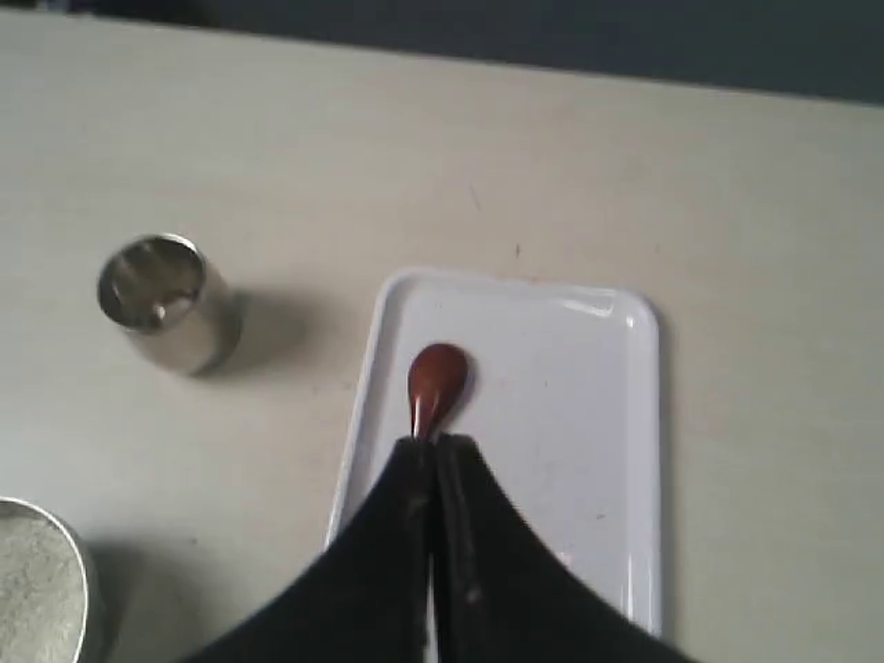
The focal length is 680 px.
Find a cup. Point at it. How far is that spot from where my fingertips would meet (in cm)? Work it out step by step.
Where the fingertips would meet: at (437, 484), depth ≈ 12.0 cm
Cup: at (163, 293), depth ≈ 46.8 cm
Forward = object depth - fingertip depth = 46.8 - 12.0 = 34.8 cm
Right of the fingertips ≈ -18.9 cm
Down from the fingertips ≈ -3.9 cm
Total distance = √(forward² + right² + down²) = √(34.8² + (-18.9)² + (-3.9)²) = 39.8 cm
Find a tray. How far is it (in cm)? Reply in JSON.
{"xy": [560, 413], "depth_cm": 44.9}
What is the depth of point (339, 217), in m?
0.529
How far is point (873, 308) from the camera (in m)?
0.473
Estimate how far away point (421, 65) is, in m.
0.592
